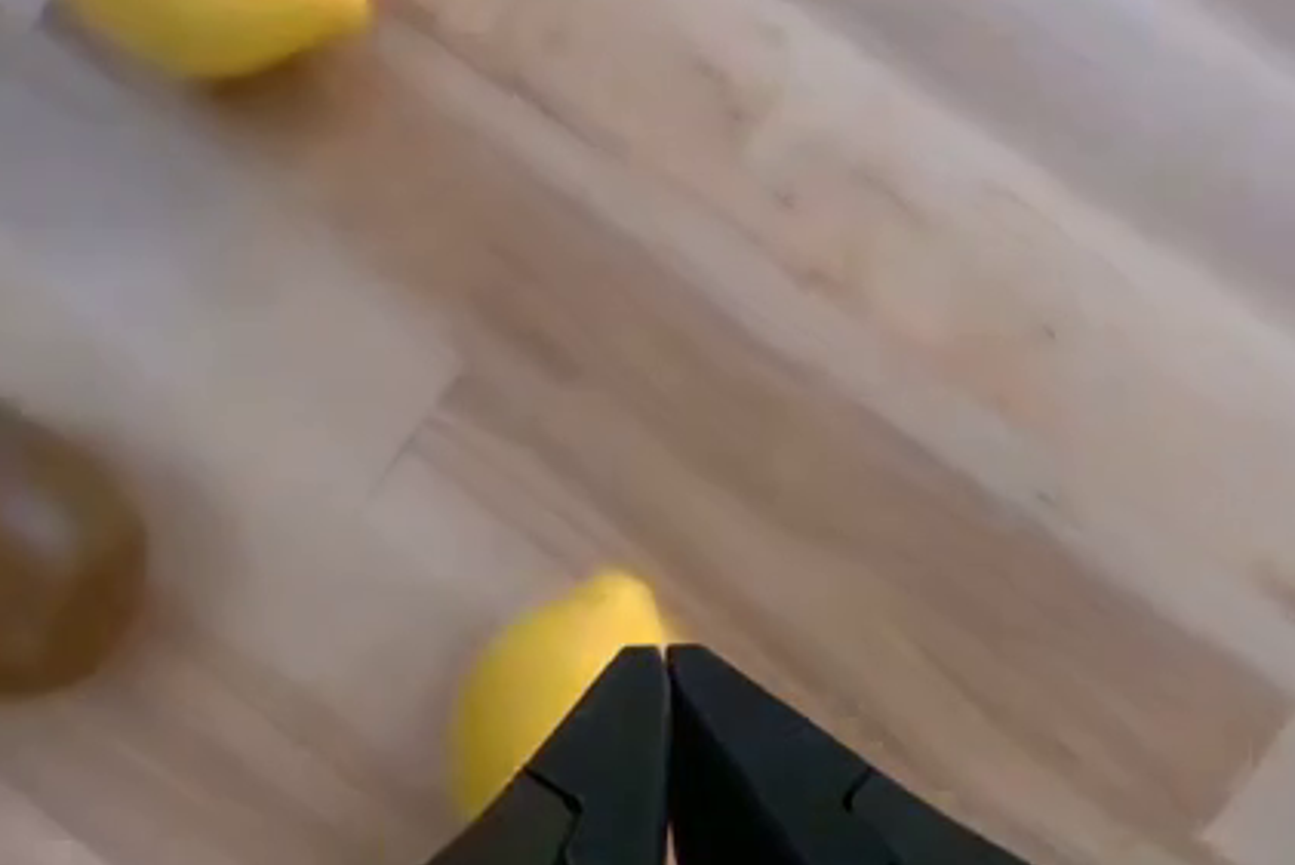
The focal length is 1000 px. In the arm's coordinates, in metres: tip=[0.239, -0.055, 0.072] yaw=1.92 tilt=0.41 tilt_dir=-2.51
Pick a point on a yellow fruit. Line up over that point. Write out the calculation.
Yellow fruit: pixel (539, 666)
Going straight down, the gripper lands at: (692, 619)
Offset right in the image ~ -0.025 m
Offset up in the image ~ -0.005 m
Image right, in the arm's axes = (cos(yaw), sin(yaw)) = (cos(1.92), sin(1.92)) = (-0.342, 0.940)
Image up, in the arm's axes = (-sin(yaw), cos(yaw)) = (-0.940, -0.342)
Move = offset right * image right + offset up * image up = -0.025 * (-0.342, 0.940) + (-0.005) * (-0.940, -0.342) = (0.013, -0.022) m
New position = tip + move = (0.239, -0.055) + (0.013, -0.022) = (0.252, -0.077) m
Length of the move = sqrt(0.013**2 + (-0.022)**2) = 0.026 m
Lined up before moving (within 0.02 m)? 0.026 >= 0.02, so no
